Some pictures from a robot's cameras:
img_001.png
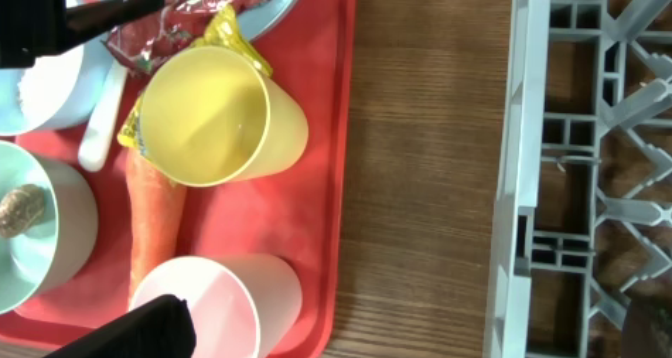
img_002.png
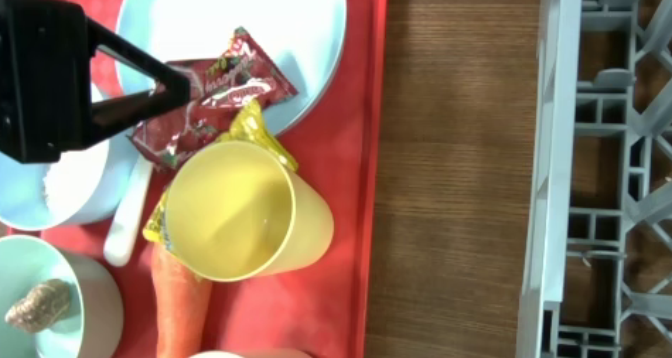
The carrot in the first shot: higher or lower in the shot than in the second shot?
higher
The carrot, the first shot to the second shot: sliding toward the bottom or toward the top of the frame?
toward the bottom
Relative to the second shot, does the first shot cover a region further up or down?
down
